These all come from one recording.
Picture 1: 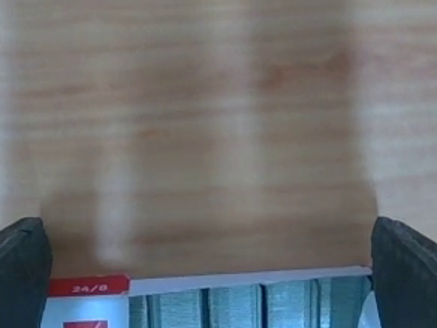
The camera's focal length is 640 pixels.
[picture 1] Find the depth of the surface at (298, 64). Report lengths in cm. 14.5
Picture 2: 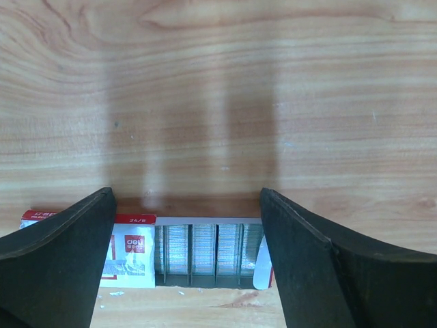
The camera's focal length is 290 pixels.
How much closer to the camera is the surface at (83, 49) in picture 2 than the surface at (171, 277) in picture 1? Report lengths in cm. 3.1
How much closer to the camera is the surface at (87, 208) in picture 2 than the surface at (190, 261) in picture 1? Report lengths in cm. 4.7
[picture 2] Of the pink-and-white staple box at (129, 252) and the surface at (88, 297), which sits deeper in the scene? pink-and-white staple box at (129, 252)
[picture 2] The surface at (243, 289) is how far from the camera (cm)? 16.0
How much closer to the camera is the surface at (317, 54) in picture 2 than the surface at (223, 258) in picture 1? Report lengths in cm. 2.1
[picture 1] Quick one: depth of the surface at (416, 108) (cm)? 15.0
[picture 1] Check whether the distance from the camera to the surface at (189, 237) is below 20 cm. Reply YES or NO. YES
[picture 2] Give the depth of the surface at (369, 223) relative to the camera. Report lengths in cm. 16.4
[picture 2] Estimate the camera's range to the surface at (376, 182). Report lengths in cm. 15.7
